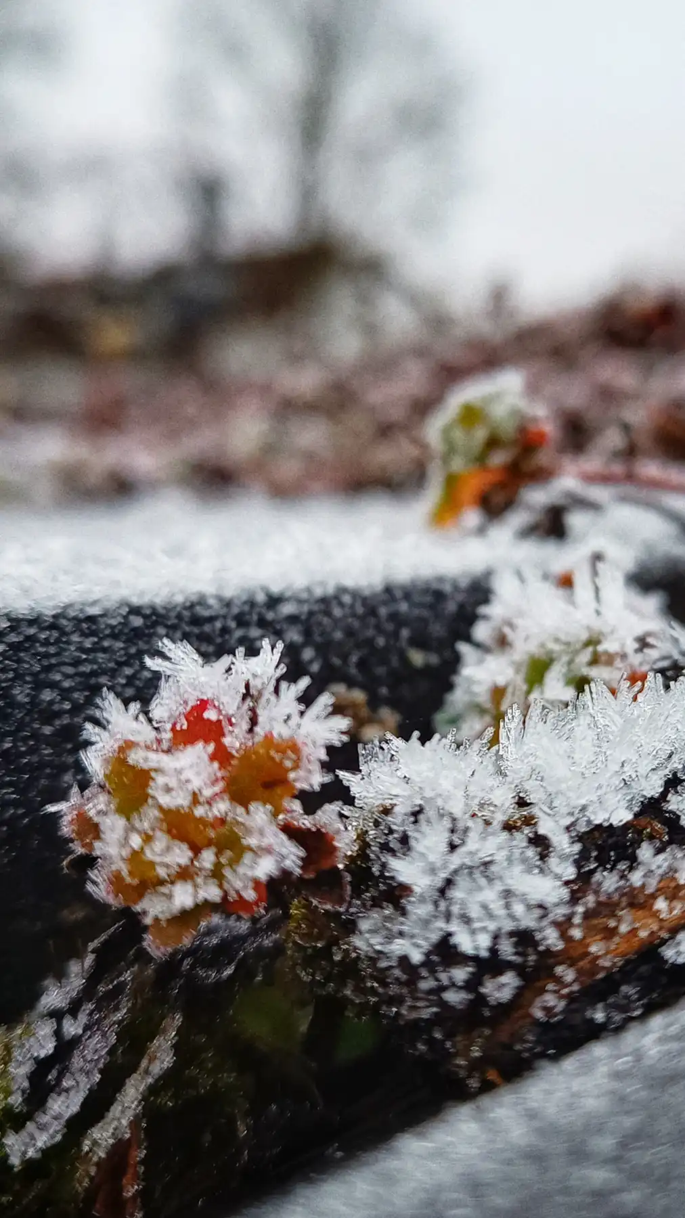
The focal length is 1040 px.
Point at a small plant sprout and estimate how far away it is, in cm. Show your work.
Location: (205, 791)
Endpoints: (129, 905), (281, 645)
Size in the image = sqrt((281 - 129)**2 + (905 - 645)**2) = 301 px
Real size ~ 2.9 cm
Distance from the camera = focal length * real size / size in the image = 1040 * 2.9 / 301 = 10.0 cm
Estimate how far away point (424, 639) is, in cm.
13.3
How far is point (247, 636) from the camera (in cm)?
11.8
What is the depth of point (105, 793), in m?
0.100
